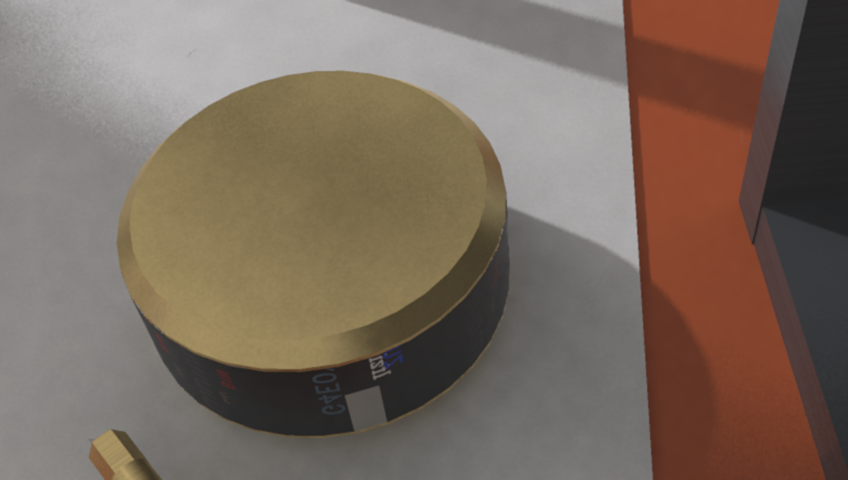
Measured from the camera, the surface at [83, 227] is 281 millimetres away.
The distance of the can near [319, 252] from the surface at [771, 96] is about 102 millimetres.
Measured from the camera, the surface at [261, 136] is 246 millimetres away.
